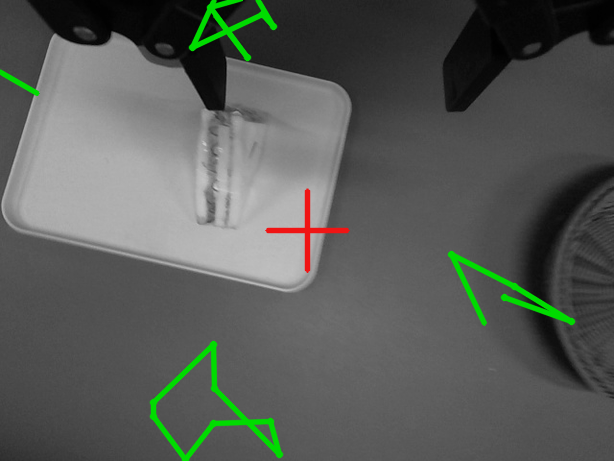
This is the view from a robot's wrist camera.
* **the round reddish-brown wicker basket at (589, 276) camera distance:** 45.3 centimetres.
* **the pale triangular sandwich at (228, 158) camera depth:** 38.2 centimetres.
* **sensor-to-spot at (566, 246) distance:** 41.3 centimetres.
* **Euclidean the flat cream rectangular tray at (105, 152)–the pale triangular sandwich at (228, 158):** 17.6 centimetres.
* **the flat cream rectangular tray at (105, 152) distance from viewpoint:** 44.7 centimetres.
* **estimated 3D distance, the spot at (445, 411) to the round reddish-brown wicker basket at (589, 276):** 24.2 centimetres.
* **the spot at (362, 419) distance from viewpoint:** 44.2 centimetres.
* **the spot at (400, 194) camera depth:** 46.4 centimetres.
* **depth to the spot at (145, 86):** 45.5 centimetres.
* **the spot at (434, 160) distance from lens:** 47.0 centimetres.
